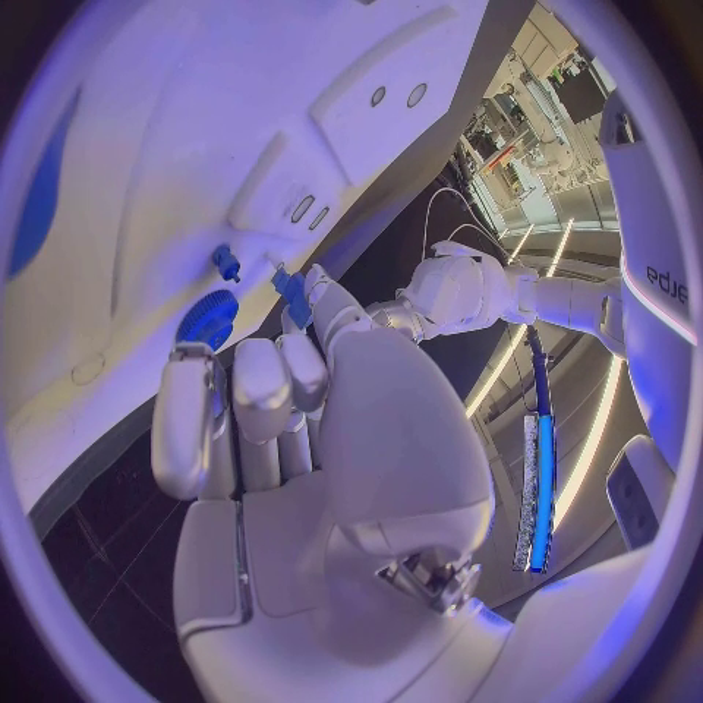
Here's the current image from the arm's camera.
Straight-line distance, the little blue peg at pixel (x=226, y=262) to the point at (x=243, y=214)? Around 2.9 cm, point to point.
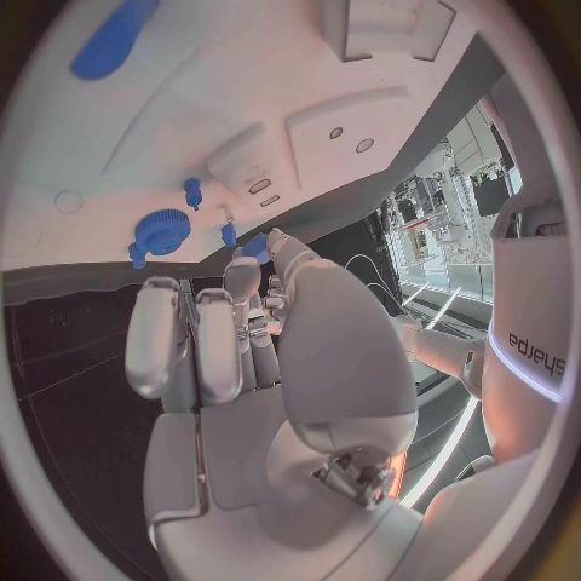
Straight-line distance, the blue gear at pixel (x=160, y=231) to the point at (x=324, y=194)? Around 24.1 cm, point to point.
